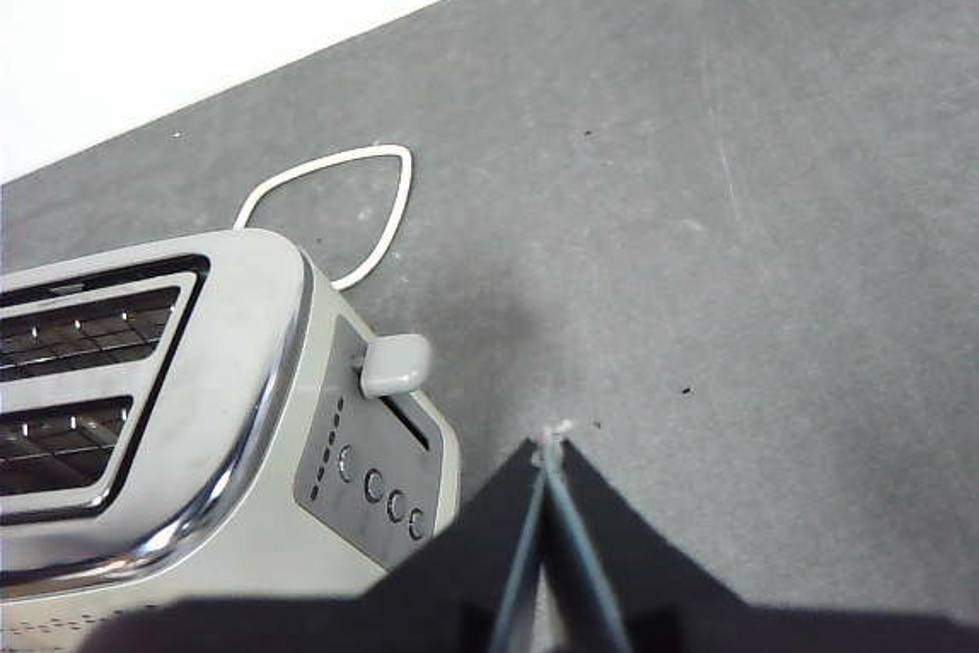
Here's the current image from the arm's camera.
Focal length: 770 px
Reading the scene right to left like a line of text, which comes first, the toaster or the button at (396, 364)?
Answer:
The button.
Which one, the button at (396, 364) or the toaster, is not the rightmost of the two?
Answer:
The toaster.
